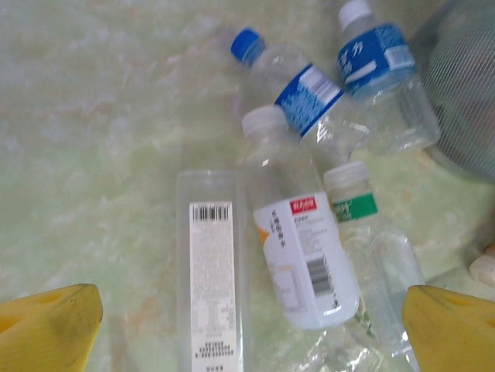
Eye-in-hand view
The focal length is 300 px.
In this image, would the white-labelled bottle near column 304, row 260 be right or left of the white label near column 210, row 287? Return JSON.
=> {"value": "right"}
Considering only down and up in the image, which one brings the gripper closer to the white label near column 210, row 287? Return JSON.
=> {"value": "down"}
